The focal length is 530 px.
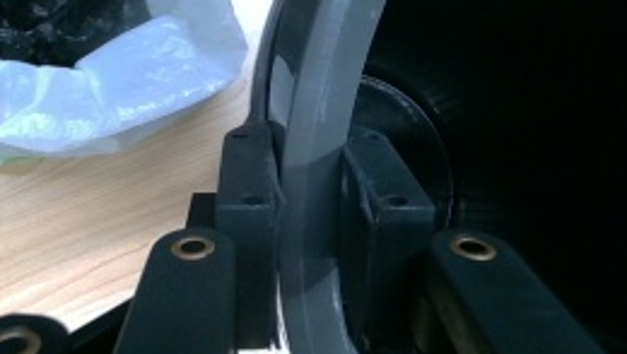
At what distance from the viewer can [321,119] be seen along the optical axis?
92mm

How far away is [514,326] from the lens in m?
0.06

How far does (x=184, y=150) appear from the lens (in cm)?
40.5

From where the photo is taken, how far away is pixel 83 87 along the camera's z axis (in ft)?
0.83

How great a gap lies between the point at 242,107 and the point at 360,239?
1.148ft

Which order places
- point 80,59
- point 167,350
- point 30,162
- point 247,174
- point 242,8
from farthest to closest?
point 242,8 > point 30,162 > point 80,59 > point 247,174 > point 167,350

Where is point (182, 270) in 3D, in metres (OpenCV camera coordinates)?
(-0.017, 0.012, 0.067)

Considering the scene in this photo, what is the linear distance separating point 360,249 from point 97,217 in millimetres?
345

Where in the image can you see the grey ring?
(317, 30)

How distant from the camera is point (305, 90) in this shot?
0.297 ft

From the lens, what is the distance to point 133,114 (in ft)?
0.82

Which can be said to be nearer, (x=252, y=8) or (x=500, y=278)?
(x=500, y=278)

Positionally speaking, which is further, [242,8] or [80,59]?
[242,8]

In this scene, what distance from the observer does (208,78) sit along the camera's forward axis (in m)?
0.28

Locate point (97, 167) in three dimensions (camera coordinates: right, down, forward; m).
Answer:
(-0.165, -0.007, 0.385)

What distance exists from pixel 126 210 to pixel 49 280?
0.07 metres

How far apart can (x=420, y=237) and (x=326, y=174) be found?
22 mm

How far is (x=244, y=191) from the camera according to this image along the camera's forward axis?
81mm

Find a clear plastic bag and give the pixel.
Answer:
(37, 90)
